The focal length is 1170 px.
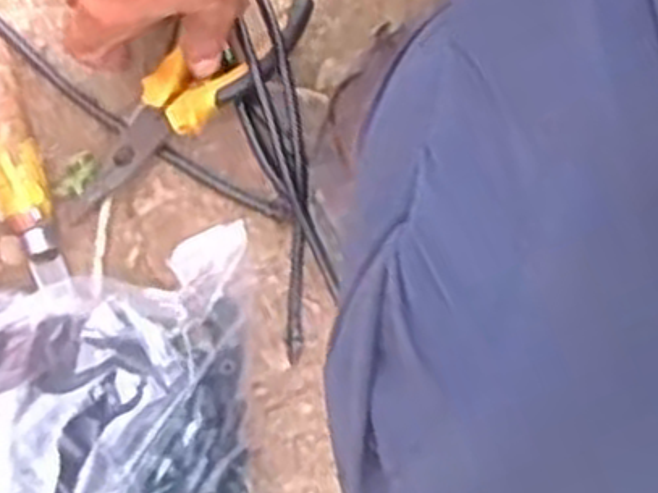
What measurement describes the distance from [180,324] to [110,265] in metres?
0.105

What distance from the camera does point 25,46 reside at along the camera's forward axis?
0.606 m

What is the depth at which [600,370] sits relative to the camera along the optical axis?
8.10 inches

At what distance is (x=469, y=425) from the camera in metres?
0.214

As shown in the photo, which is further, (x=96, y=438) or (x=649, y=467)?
(x=96, y=438)

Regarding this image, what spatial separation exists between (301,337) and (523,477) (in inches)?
14.81

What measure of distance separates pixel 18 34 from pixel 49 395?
208 mm

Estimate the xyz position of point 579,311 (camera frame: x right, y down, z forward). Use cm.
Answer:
(4.5, 1.2, 21.2)

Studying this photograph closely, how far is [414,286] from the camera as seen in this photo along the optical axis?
0.807ft

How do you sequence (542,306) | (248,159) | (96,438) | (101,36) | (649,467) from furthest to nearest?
1. (248,159)
2. (101,36)
3. (96,438)
4. (542,306)
5. (649,467)

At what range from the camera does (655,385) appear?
0.201 metres

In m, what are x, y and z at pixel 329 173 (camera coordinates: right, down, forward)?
(0.000, -0.034, 0.558)

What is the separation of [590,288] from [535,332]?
1.3 cm

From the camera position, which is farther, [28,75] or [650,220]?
[28,75]

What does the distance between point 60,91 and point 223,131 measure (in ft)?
0.290

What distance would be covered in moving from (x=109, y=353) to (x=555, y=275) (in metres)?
0.329

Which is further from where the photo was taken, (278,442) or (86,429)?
(278,442)

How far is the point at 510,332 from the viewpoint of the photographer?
0.217m

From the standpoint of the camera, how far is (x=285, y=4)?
0.619 meters

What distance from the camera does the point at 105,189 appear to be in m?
0.591

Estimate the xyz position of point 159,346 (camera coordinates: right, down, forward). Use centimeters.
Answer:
(-7.5, 4.5, 51.6)

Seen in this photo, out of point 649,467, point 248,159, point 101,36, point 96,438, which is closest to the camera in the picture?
point 649,467

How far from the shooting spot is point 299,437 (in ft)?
1.874
